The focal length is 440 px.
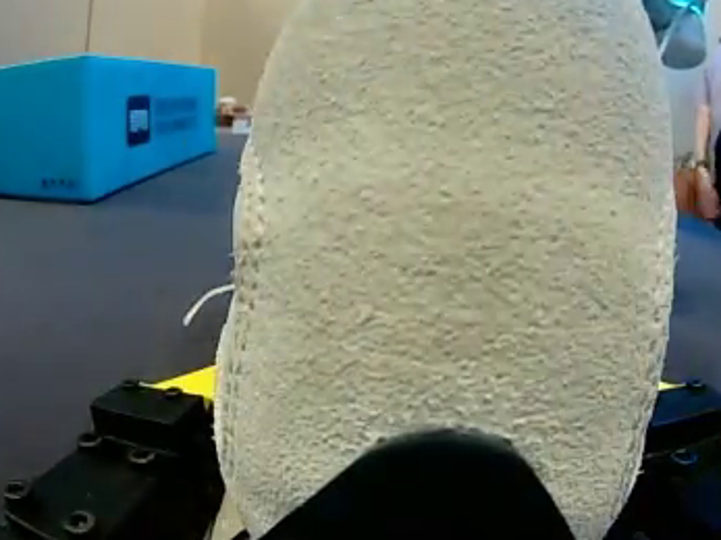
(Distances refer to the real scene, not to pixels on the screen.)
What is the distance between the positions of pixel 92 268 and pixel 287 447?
24.6 cm

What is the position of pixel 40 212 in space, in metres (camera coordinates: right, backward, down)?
(-0.307, -0.335, -0.037)

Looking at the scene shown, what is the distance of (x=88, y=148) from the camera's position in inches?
13.80

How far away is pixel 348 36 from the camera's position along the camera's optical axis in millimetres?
51

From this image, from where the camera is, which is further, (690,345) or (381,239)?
(690,345)

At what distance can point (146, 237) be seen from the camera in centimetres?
29.9

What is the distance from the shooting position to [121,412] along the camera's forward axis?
0.07m

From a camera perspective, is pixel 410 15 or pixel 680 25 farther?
pixel 680 25

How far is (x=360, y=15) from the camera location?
50 mm

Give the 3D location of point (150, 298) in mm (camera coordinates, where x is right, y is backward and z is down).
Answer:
(-112, -217, 19)

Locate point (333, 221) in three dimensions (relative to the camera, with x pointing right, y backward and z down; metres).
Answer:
(-0.003, -0.053, -0.006)

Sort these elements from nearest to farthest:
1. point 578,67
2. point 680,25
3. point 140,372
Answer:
point 578,67
point 140,372
point 680,25

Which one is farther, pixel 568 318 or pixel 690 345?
pixel 690 345

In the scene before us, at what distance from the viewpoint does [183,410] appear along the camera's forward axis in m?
0.07

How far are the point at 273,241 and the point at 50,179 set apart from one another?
43.5 centimetres

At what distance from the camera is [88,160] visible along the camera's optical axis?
0.35m

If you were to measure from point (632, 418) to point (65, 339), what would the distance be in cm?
21.1

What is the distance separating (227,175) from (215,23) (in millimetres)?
2336

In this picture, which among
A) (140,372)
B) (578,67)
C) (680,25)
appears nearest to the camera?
(578,67)

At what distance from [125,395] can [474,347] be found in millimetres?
66

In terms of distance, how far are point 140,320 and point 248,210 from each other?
169mm

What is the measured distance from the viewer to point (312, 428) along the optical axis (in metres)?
0.05

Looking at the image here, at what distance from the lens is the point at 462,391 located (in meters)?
0.05
